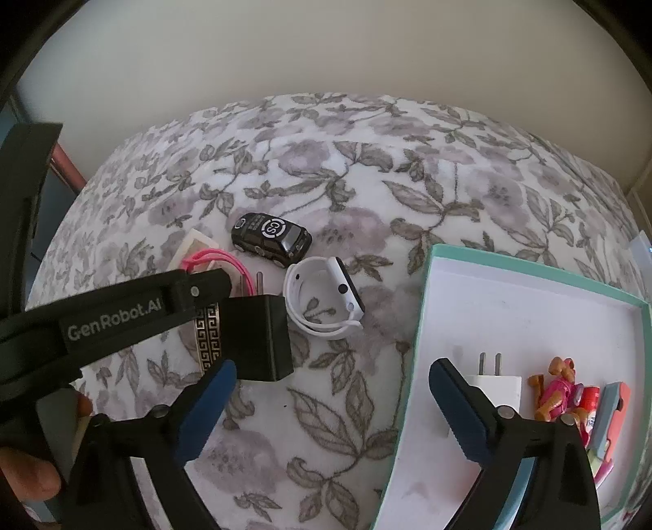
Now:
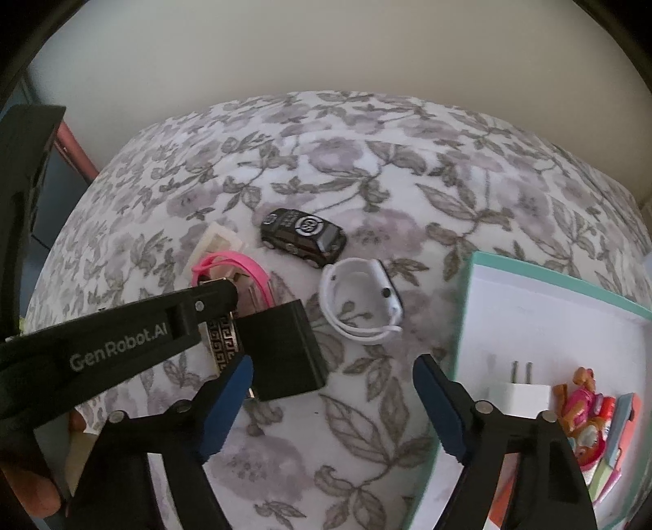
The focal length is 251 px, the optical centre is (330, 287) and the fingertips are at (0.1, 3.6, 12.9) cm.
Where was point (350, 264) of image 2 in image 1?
[311, 263]
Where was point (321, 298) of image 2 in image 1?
[286, 296]
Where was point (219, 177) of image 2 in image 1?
[196, 184]
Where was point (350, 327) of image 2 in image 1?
[313, 324]
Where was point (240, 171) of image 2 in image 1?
[215, 178]
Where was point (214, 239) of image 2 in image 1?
[193, 243]
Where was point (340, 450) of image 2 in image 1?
[309, 442]
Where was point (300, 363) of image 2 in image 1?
[268, 357]
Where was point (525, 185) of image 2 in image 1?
[497, 175]
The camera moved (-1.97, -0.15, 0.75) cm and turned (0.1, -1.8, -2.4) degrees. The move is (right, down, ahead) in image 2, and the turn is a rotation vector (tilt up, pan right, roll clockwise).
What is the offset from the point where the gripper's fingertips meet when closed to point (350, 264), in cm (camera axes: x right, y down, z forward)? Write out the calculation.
Match in image 1: (311, 263)
Lens distortion: small
Without the rotation = (311, 263) rotated by (-0.1, 1.8, 2.4) degrees = (320, 263)
Shift in x = 320 − 350 = -30 px
Pixels from centre = 320 − 330 = -10 px
Depth = (focal length × move right − pixels from centre × move ahead) ÷ shift = (251 × (-1.97) − (-10) × 0.75) ÷ (-30) = (-494.47 − (-7.5)) ÷ (-30) = -486.97 ÷ (-30) = 16.2 cm
Right of the camera = (x − centre x) × depth ÷ focal length = (350 − 330) × 16.2 ÷ 251 = 1.3 cm
Down from the camera = (y − centre y) × depth ÷ focal length = (264 − 287) × 16.2 ÷ 251 = -1.5 cm
Offset = (right, down, depth) − fingertips = (1.3, -1.5, 16.2) − (0.1, 3.6, 12.9) = (1.2, -5.1, 3.3) cm
Between the fingers? no
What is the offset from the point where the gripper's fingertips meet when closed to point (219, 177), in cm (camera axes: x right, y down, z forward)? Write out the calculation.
Match in image 1: (196, 184)
Lens distortion: too large to triangulate
Estimated depth ≈ 24.4 cm
Right of the camera ≈ -12.5 cm
Down from the camera ≈ -12.4 cm
Offset = (right, down, depth) − fingertips = (-12.5, -12.4, 24.4) − (0.1, 3.6, 12.9) = (-12.6, -16.0, 11.5) cm
Between the fingers? no
